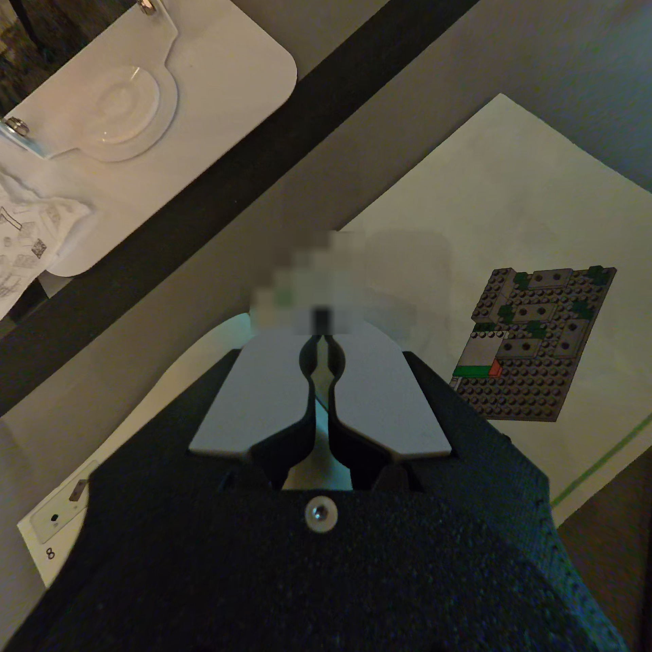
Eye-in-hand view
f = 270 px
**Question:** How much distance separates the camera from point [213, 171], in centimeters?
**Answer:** 18.8 cm.

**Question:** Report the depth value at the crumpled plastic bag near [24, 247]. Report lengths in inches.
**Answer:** 7.6 in.

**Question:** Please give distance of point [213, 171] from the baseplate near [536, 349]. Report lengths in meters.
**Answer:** 0.223 m.

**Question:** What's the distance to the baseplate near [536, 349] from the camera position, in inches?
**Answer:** 5.4 in.

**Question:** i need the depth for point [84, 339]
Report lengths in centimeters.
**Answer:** 18.2 cm.

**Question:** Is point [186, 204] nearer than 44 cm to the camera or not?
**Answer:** Yes.

